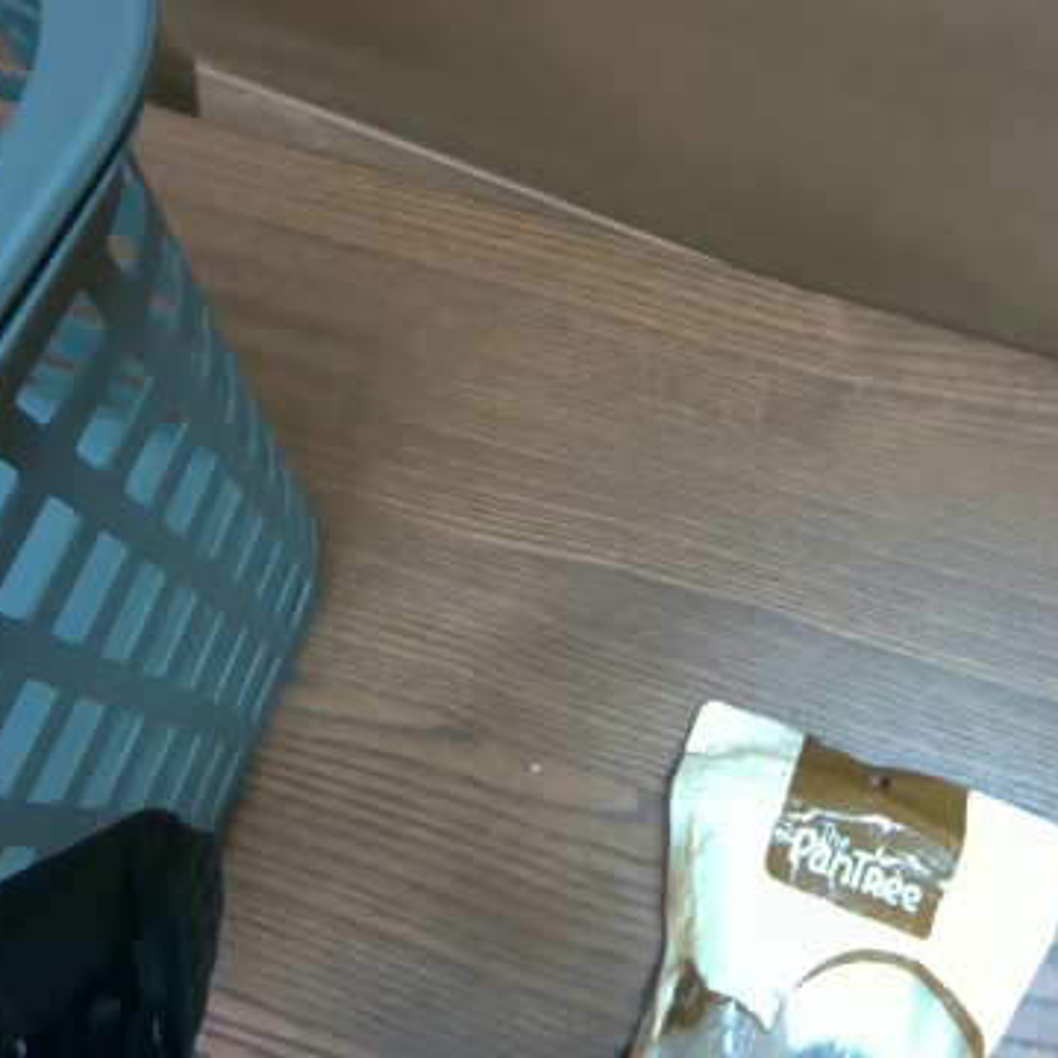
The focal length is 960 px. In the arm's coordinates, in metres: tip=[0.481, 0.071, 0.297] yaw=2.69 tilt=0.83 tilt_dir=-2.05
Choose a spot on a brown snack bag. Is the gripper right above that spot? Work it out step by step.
Brown snack bag: pixel (868, 883)
Spot straight below the gripper: (635, 899)
Error right in the image: about 0.086 m
Error up in the image: about 0.005 m
Image right, in the arm's axes = (cos(yaw), sin(yaw)) = (cos(2.69), sin(2.69)) = (-0.900, 0.436)
Image up, in the arm's axes = (-sin(yaw), cos(yaw)) = (-0.436, -0.900)
Move = error right * image right + error up * image up = 0.086 * (-0.900, 0.436) + 0.005 * (-0.436, -0.900) = (-0.080, 0.033) m
Goal = tip + move = (0.481, 0.071) + (-0.080, 0.033) = (0.401, 0.104) m
Distance to move = sqrt((-0.080)^2 + 0.033^2) = 0.087 m
Lined up (within 0.02 m)? 0.087 >= 0.02, so no
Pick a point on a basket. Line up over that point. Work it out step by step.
Basket: pixel (19, 527)
Spot straight below the gripper: (635, 899)
Error right in the image: about -0.124 m
Error up in the image: about 0.063 m
Image right, in the arm's axes = (cos(yaw), sin(yaw)) = (cos(2.69), sin(2.69)) = (-0.900, 0.436)
Image up, in the arm's axes = (-sin(yaw), cos(yaw)) = (-0.436, -0.900)
Move = error right * image right + error up * image up = -0.124 * (-0.900, 0.436) + 0.063 * (-0.436, -0.900) = (0.084, -0.111) m
Goal = tip + move = (0.481, 0.071) + (0.084, -0.111) = (0.565, -0.040) m
Distance to move = sqrt(0.084^2 + (-0.111)^2) = 0.139 m
Lined up to begin with (within 0.02 m)? 0.139 >= 0.02, so no
